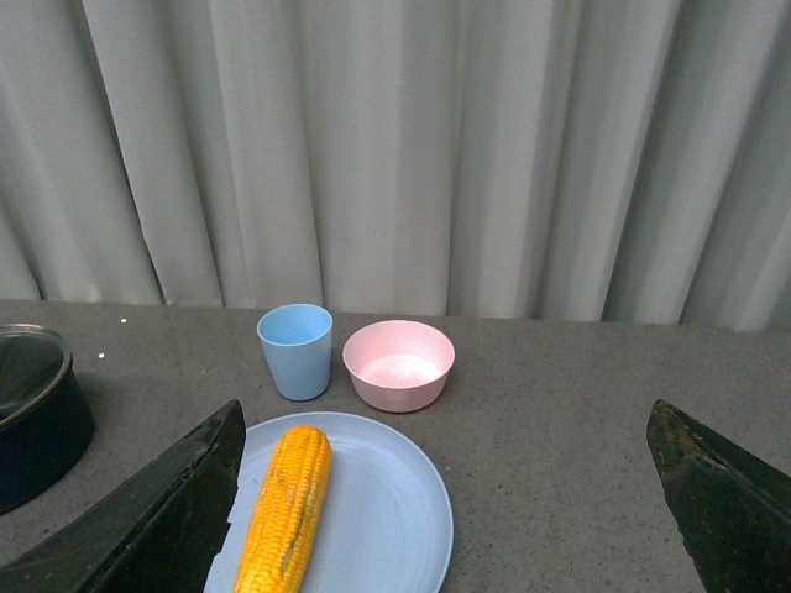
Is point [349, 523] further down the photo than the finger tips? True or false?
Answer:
True
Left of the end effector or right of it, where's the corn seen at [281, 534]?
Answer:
left
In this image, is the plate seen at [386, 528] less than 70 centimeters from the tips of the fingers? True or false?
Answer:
True
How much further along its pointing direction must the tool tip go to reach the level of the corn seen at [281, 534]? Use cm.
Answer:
13.8
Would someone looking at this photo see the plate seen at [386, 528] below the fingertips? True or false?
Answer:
True
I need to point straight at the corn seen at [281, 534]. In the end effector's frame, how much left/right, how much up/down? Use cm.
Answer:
8.9 left / 24.1 down
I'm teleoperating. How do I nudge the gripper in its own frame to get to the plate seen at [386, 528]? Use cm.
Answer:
1.7 left / 28.4 down / 17.4 forward
